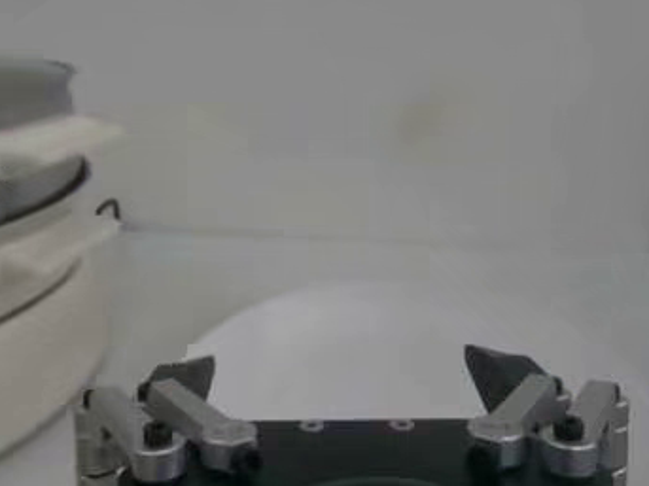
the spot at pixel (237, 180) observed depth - 70.6 cm.
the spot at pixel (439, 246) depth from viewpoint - 69.4 cm.
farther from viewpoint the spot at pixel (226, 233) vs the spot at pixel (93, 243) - The spot at pixel (226, 233).
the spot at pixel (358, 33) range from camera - 62.7 cm.
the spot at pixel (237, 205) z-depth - 71.7 cm.
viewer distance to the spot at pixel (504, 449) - 14.7 cm.
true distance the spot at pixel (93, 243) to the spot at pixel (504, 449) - 29.9 cm.
